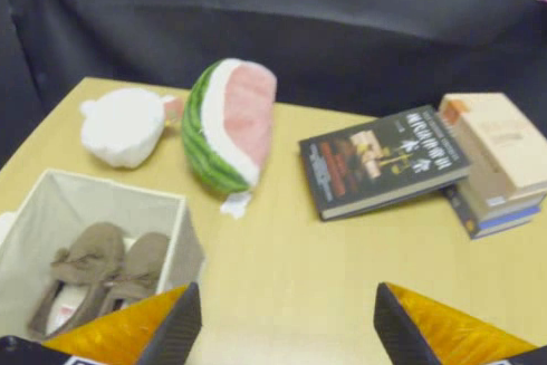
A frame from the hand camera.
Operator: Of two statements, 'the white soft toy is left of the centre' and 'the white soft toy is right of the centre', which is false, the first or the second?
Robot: the second
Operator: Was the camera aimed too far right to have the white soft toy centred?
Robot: yes
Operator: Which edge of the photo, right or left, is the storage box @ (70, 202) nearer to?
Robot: left
